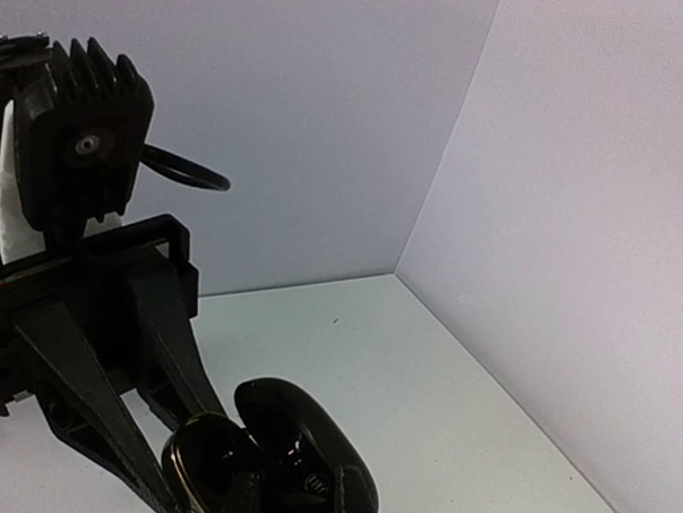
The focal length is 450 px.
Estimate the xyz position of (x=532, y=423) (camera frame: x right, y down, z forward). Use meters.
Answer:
(0.296, 0.254, 0.625)

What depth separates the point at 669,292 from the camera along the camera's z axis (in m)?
0.48

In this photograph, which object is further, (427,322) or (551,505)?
(427,322)

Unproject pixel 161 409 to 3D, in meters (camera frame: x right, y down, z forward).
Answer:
(-0.069, 0.059, 0.159)

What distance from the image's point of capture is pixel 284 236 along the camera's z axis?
668mm

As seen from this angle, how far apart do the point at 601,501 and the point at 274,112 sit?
2.308ft

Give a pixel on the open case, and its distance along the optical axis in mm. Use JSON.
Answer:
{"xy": [182, 471], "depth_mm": 102}

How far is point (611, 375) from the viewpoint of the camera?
1.794ft

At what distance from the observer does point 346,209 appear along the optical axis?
710 millimetres

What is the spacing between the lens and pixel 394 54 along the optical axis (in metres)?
0.58

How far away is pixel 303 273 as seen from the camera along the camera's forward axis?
74.4 centimetres

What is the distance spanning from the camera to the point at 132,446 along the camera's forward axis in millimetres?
113

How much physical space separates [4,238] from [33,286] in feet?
0.07

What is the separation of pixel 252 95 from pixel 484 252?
43.8 cm

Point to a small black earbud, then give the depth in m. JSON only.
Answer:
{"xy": [301, 511], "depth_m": 0.094}

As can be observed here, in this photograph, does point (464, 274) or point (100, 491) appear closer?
point (100, 491)

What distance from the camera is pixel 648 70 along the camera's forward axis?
1.514 ft

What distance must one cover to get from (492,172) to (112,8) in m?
0.58
